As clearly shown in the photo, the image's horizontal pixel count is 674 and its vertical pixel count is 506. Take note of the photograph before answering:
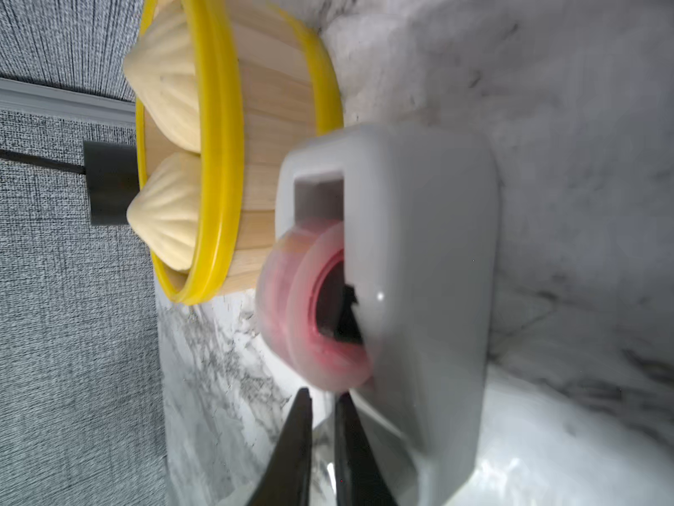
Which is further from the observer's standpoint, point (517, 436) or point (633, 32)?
point (517, 436)

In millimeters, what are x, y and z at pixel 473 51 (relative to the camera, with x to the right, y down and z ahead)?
(40, -56, 85)

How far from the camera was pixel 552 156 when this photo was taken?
7.5 centimetres

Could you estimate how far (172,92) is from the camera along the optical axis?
0.127 meters

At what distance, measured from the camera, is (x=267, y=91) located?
107 millimetres

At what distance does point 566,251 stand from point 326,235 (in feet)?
0.201

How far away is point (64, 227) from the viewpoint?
19.52 inches

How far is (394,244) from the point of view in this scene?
0.201 feet

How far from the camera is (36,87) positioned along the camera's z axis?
43.4 cm

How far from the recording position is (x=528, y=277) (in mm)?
82

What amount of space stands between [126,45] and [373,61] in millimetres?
432

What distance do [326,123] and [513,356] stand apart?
0.105 m

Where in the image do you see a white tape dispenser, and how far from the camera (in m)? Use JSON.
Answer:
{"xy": [423, 262], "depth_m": 0.066}

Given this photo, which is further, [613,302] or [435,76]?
[435,76]

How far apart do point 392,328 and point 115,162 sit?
0.312 m

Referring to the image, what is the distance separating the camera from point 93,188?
25.3cm

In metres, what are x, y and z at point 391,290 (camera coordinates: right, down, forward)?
(0.012, 0.008, 0.064)

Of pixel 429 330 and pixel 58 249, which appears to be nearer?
pixel 429 330
